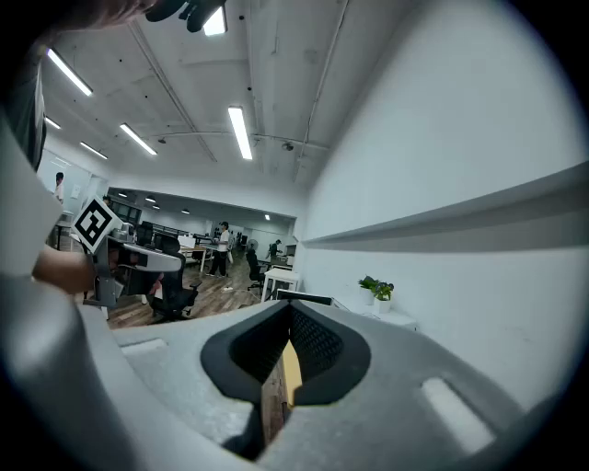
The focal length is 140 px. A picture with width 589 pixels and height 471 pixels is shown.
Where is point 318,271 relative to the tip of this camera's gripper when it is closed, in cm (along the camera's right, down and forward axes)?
(41.4, 54.3, 204.1)

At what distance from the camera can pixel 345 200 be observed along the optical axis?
1314 mm

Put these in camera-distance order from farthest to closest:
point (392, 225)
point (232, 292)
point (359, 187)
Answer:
1. point (232, 292)
2. point (359, 187)
3. point (392, 225)

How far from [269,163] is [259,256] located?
3045 millimetres

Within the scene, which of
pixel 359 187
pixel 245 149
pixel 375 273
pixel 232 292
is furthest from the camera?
pixel 232 292

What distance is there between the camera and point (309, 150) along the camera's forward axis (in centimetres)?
237.0

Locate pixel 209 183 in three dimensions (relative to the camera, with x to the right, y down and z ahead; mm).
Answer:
(-2229, -1350, 3298)

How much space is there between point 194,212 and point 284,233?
11.050 feet

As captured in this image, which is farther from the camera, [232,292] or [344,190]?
[232,292]

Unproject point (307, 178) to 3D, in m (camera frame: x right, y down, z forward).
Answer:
(0.368, -1.401, 3.345)

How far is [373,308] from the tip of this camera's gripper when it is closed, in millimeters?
789

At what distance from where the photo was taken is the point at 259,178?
138.98 inches

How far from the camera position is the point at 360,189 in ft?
3.475

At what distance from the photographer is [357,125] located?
1.187 metres

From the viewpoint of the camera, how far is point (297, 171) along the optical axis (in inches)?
119.55

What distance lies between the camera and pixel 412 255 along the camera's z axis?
0.646 metres

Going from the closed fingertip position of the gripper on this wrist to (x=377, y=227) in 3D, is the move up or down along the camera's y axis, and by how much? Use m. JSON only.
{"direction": "up", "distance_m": 0.097}

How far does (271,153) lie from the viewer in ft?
8.978

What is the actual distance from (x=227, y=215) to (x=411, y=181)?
16.489 ft

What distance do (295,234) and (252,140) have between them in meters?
2.321

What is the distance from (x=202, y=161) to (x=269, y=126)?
2.525 metres

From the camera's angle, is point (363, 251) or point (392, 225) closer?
point (392, 225)

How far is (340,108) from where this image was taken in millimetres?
1413

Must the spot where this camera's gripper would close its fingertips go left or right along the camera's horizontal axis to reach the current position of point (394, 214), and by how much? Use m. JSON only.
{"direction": "right", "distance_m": 0.553}

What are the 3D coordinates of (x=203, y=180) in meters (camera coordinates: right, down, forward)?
(-2.402, -1.439, 3.274)

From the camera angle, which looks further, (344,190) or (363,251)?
(344,190)

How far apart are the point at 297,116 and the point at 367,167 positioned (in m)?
1.650
